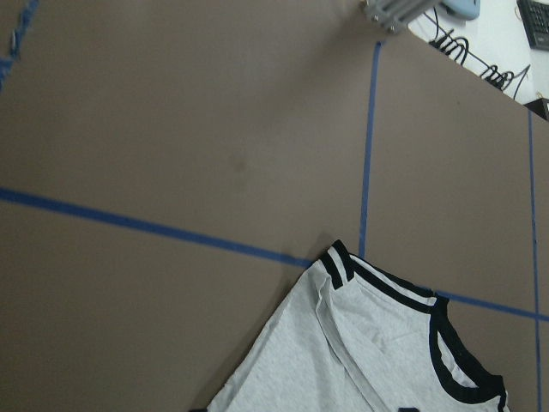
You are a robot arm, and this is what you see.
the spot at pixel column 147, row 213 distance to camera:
0.363 m.
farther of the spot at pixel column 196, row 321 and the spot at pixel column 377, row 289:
The spot at pixel column 377, row 289.
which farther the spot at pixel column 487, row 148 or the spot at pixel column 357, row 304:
The spot at pixel column 487, row 148.
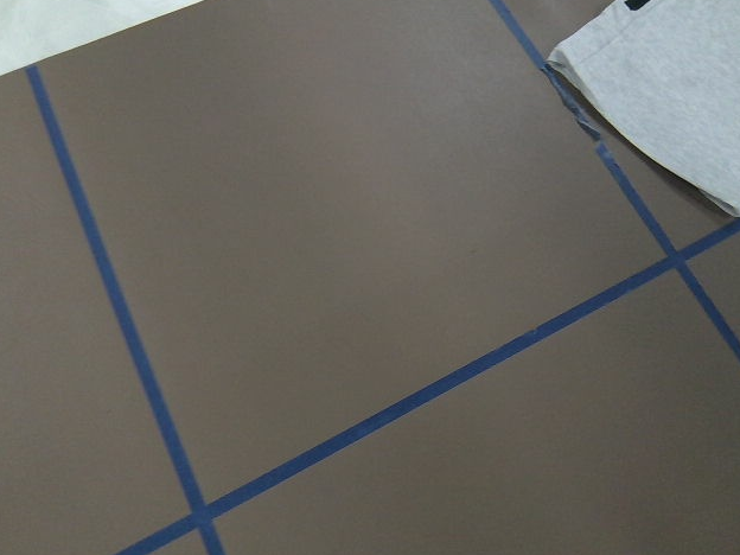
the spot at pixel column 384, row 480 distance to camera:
0.385 m.
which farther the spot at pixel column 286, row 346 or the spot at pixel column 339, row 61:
The spot at pixel column 339, row 61.
